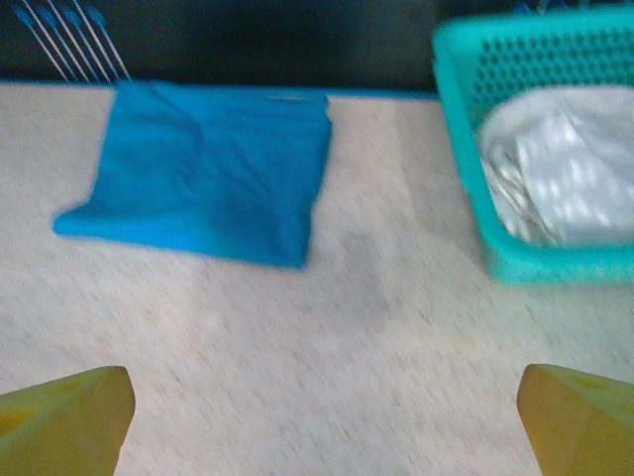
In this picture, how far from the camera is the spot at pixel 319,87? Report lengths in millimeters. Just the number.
511
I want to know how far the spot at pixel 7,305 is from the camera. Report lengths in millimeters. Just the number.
369
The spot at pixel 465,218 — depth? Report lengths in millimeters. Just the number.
370
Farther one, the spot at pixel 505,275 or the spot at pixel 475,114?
spot at pixel 475,114
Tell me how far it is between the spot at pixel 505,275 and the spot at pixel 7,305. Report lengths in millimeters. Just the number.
456
